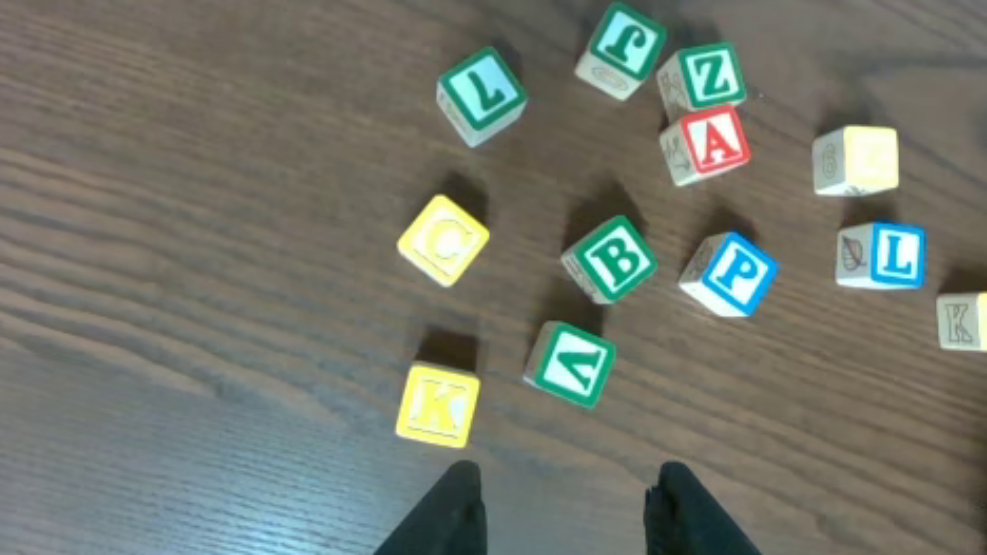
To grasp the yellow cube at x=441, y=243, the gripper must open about 30 millimetres.
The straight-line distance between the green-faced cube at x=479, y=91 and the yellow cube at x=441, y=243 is 70 millimetres.
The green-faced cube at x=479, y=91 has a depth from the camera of 304 millimetres.
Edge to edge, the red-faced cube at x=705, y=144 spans 39 millimetres.
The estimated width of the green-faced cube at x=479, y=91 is 34 millimetres.
